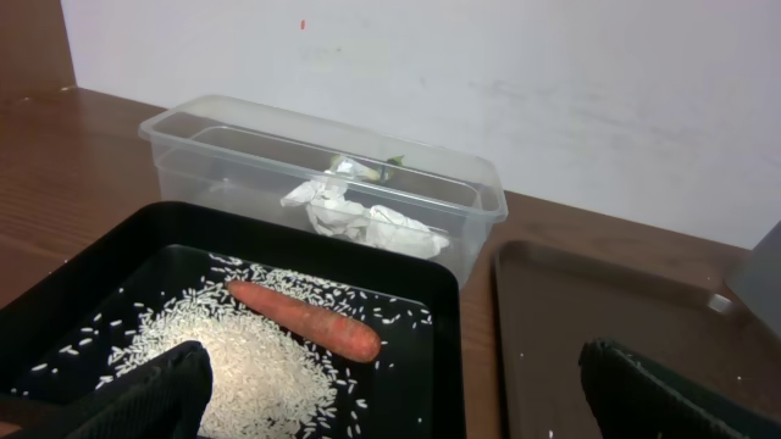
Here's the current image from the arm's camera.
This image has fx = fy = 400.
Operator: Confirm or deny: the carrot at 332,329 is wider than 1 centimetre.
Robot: Yes
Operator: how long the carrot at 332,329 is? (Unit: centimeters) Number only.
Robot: 12.7
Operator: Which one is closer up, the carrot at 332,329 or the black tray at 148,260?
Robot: carrot
